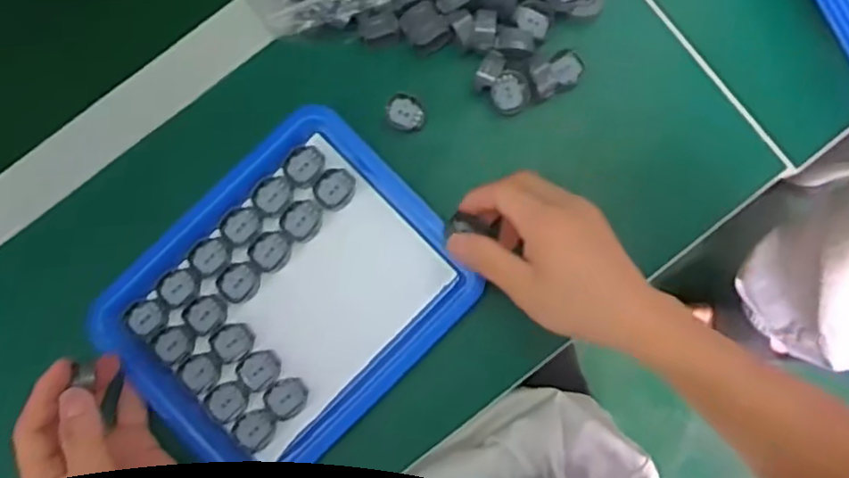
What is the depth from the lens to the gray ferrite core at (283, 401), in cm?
47.2
